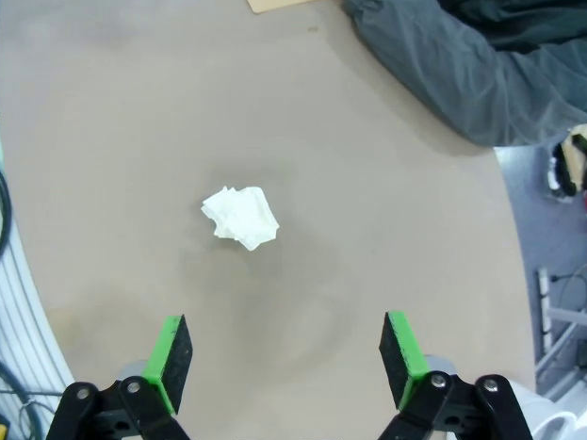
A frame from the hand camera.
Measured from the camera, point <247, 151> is 0.35 m away.
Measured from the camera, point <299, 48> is 0.36 m away.
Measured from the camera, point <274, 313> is 0.35 m away.
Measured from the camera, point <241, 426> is 0.34 m away.
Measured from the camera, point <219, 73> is 0.34 m away.
